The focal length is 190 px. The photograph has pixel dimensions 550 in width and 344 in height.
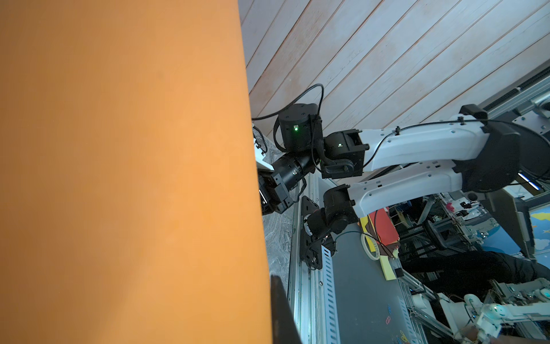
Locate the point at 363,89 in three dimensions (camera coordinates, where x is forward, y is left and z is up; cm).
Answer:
(58.3, -28.2, 24.4)

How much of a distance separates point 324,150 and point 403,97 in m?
0.427

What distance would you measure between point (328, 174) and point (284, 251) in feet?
0.639

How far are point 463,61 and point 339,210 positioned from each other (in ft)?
1.662

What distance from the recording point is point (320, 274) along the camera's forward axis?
18.24 inches

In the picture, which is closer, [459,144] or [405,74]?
[459,144]

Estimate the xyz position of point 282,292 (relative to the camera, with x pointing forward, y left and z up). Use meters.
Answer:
(0.081, -0.005, -0.046)

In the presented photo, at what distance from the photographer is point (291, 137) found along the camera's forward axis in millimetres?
319

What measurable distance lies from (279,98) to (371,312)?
634 mm

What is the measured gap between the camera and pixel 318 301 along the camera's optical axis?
0.415 meters

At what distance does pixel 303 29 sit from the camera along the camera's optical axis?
0.519 meters

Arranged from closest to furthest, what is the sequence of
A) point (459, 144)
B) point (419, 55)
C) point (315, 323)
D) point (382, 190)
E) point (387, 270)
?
point (459, 144)
point (315, 323)
point (382, 190)
point (419, 55)
point (387, 270)

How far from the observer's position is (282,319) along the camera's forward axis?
6.6 centimetres

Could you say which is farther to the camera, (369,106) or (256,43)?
(369,106)

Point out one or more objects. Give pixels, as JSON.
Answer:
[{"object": "orange sheet", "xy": [118, 179]}]

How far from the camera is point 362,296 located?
522 mm

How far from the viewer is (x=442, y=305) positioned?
77.5cm

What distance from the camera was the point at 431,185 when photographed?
1.231 ft
